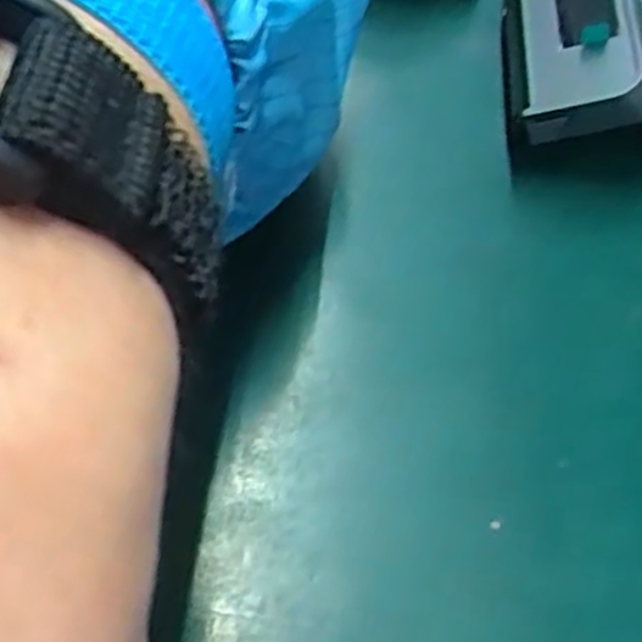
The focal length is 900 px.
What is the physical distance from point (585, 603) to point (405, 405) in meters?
0.05

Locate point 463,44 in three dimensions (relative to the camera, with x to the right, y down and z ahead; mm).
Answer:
(39, -76, 243)

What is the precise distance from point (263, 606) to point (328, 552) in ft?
0.05

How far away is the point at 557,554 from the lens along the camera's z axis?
0.535ft

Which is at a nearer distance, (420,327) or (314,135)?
(314,135)

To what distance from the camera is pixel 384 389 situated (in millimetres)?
180

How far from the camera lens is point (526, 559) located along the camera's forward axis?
0.533 feet

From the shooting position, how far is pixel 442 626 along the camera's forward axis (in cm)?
15.5

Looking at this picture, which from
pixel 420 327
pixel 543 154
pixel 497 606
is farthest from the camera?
pixel 543 154

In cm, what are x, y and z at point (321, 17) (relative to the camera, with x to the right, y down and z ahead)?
(0.0, -5.2, 15.3)

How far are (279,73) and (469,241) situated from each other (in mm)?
72

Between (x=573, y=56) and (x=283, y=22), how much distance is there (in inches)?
4.07

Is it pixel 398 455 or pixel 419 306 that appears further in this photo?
pixel 419 306

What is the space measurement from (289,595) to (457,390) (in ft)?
0.18

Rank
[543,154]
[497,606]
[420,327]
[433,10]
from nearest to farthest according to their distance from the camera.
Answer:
[497,606] < [420,327] < [543,154] < [433,10]

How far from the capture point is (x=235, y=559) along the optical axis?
15.9cm

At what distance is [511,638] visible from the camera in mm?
154

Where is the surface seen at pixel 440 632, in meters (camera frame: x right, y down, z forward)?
(0.020, 0.053, 0.154)

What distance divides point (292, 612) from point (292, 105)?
0.283 feet

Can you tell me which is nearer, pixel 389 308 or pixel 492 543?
pixel 492 543

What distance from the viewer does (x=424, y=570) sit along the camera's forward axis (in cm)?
16.0

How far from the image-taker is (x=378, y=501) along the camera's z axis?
16.6cm

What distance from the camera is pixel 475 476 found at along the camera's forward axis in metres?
0.17
